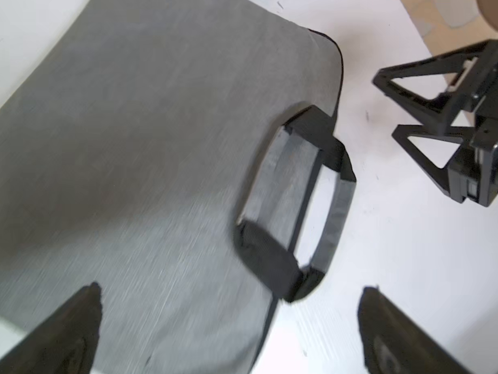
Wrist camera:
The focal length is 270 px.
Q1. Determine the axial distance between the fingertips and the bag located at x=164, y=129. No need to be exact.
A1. 19 cm

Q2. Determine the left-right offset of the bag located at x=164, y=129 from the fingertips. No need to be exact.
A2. 6 cm left

